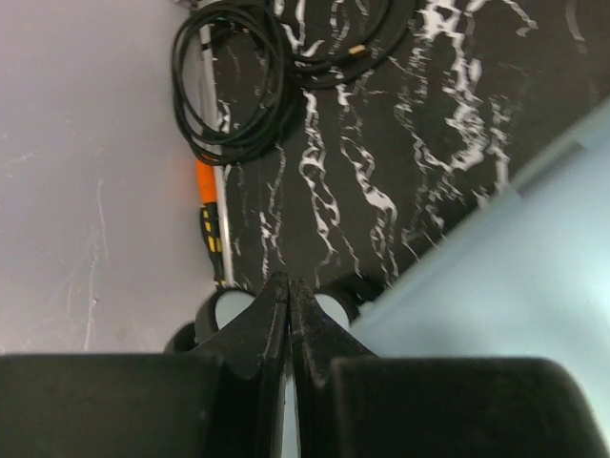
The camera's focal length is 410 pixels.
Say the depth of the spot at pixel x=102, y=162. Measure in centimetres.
39.9 cm

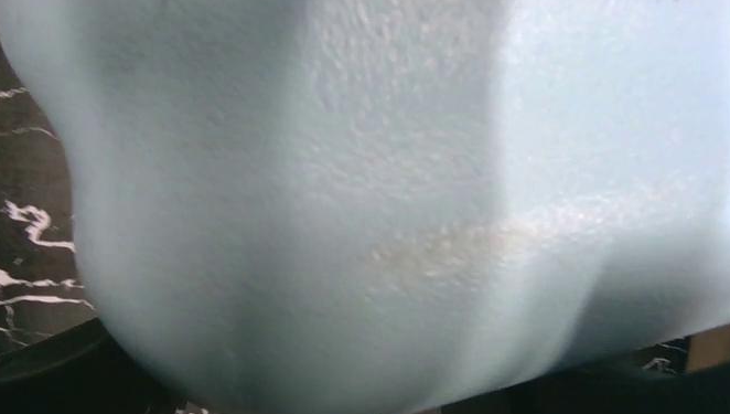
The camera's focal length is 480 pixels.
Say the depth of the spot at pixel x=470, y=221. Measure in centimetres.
6.4 cm

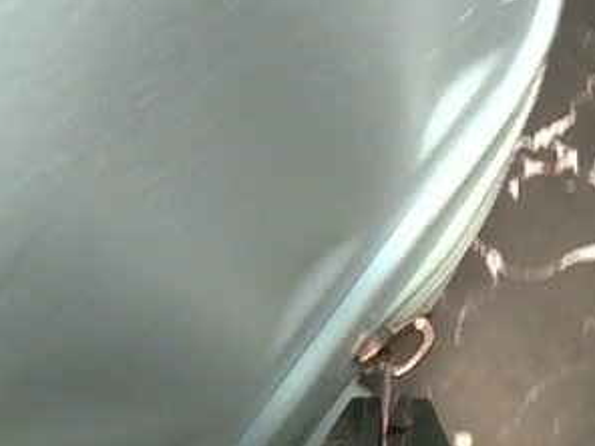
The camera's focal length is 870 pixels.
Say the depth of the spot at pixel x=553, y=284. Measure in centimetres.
26.8 cm

